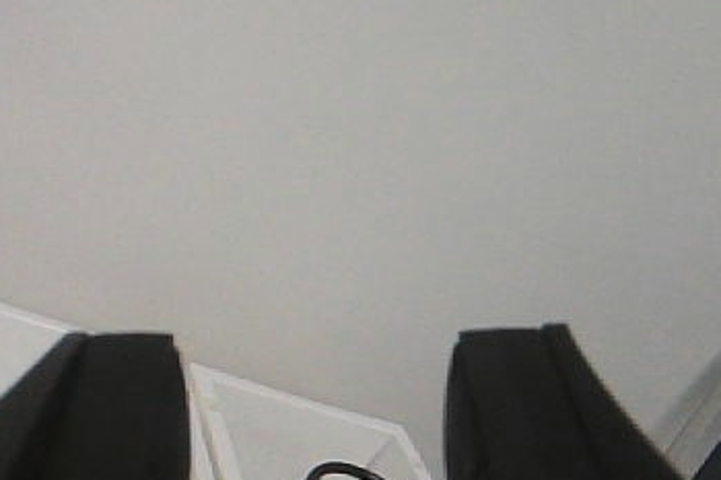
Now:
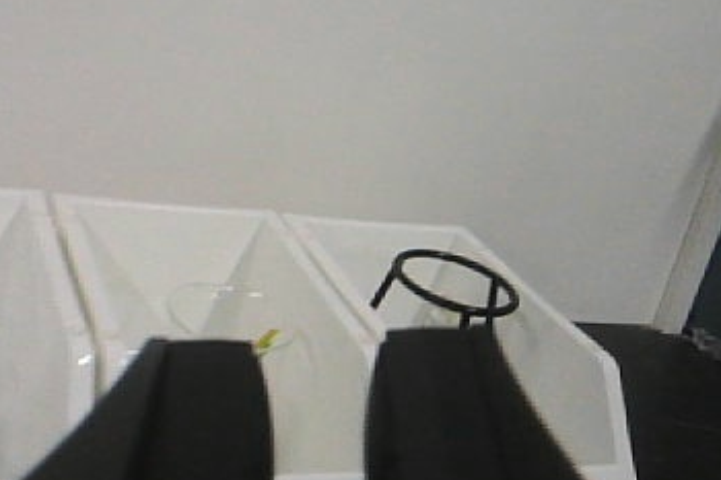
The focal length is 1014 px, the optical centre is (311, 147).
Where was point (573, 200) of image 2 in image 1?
hidden
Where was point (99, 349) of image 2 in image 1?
out of view
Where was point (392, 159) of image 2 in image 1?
[339, 320]
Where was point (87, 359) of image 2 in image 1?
out of view
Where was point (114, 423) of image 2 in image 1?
on the gripper
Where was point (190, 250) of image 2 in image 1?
hidden
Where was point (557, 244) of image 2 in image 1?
hidden
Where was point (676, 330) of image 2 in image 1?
out of view
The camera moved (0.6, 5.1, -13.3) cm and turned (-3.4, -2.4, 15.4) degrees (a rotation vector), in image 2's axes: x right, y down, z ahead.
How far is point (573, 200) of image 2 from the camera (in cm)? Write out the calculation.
Same point in image 1: hidden, so can't triangulate
Depth by eye ≈ 88.1 cm
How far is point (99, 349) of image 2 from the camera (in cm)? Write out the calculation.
Same point in image 1: out of view, so can't triangulate
Depth by eye ≈ 49.0 cm
